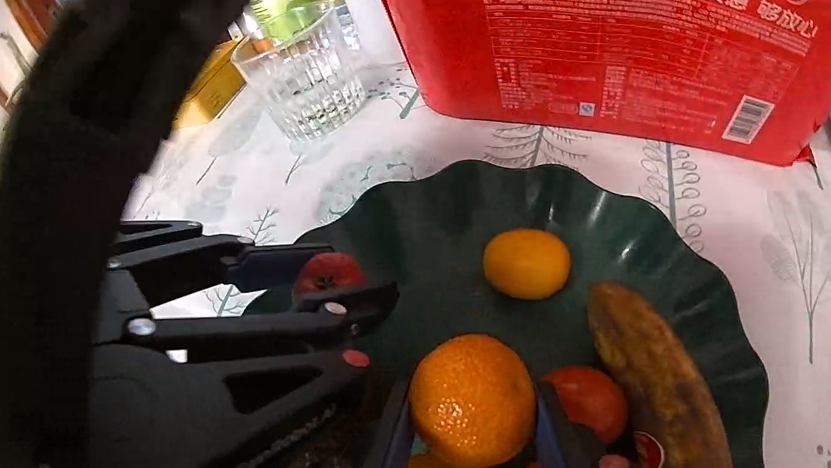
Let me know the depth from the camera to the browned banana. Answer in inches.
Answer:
5
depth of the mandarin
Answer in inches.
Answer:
4
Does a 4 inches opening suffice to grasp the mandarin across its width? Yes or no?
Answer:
yes
